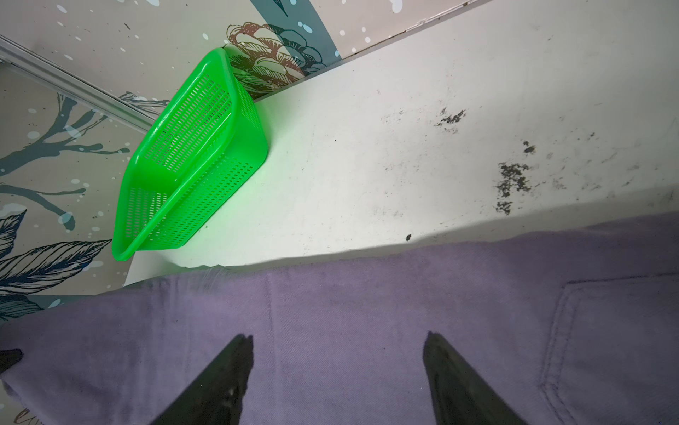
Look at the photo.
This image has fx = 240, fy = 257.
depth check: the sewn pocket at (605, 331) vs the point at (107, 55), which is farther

The point at (107, 55)

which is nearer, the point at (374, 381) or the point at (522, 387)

The point at (522, 387)

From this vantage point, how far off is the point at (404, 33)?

35.8 cm

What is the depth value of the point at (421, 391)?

20.8 cm

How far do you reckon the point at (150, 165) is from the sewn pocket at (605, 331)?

76.6 cm

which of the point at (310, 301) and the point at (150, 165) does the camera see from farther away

The point at (150, 165)

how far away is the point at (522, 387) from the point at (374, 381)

11.8 cm

